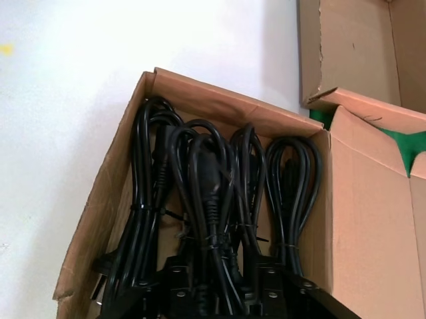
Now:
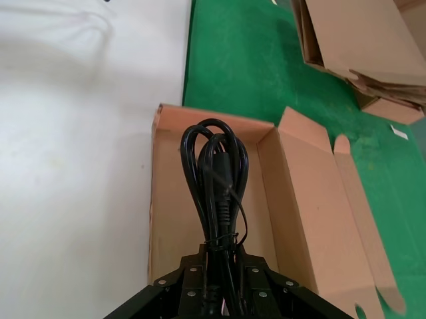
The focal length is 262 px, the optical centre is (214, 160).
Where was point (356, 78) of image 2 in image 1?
out of view
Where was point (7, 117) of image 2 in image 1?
out of view
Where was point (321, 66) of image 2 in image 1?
out of view
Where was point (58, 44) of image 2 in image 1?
out of view
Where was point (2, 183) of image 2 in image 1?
out of view
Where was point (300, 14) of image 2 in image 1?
out of view
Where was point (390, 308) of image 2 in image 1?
out of view
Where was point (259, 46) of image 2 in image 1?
out of view
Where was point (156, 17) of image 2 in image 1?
out of view
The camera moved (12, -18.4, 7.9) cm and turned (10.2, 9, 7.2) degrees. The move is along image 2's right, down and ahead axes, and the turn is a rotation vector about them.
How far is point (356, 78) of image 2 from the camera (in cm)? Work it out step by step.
In image 1: out of view, so can't triangulate
Depth by eye ~ 43.1 cm
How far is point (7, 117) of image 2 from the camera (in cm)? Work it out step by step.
In image 1: out of view, so can't triangulate
Depth by eye ~ 30.7 cm
